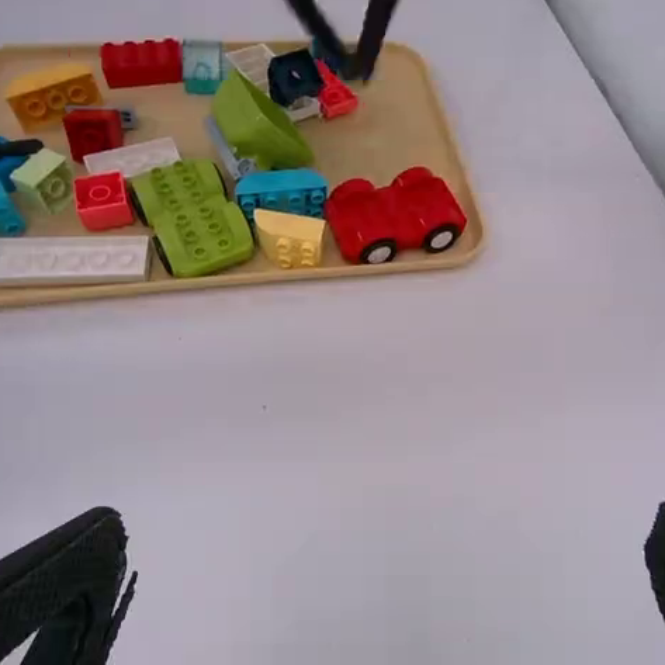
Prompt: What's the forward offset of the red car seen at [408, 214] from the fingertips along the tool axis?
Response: approx. 0.313 m

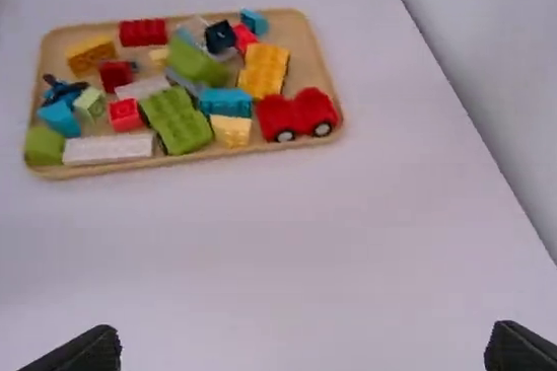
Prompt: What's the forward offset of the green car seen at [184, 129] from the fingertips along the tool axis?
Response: approx. 0.383 m

